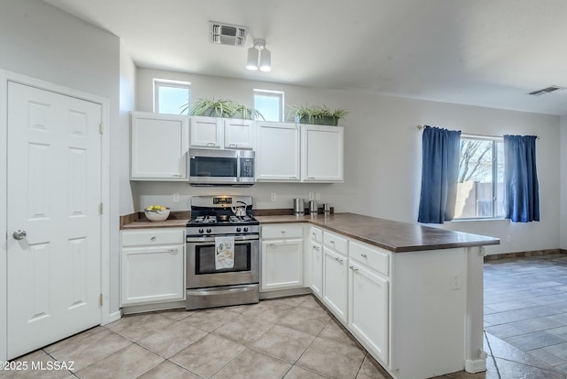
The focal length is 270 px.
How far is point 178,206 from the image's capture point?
3.52 meters

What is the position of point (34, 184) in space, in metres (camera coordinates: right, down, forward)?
(-1.98, -0.04, 2.17)

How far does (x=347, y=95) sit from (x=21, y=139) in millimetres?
3760

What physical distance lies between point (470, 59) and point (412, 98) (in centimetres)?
135

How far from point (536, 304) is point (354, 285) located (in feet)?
8.33

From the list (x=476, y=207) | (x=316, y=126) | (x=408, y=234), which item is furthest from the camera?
(x=476, y=207)

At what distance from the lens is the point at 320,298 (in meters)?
2.96

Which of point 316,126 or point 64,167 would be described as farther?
point 316,126

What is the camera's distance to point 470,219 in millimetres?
4795

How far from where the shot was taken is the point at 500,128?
496 centimetres

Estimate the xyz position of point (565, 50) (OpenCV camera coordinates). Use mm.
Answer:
(3007, -1476, 2819)

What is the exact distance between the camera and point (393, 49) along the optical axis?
113 inches

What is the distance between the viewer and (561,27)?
239cm

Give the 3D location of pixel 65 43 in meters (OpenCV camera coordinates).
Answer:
(-1.88, -1.26, 2.35)

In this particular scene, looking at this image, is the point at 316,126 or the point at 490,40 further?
the point at 316,126

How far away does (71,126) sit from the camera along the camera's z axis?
2389mm

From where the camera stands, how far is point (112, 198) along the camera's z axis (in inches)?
107

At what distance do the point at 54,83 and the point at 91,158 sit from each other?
663 millimetres

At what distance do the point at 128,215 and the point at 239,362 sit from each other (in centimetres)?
198

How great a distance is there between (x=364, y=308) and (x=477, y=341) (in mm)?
813

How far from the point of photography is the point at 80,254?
2.47 m

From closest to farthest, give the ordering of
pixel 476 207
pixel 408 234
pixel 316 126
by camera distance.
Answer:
pixel 408 234 < pixel 316 126 < pixel 476 207

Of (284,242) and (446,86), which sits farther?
(446,86)
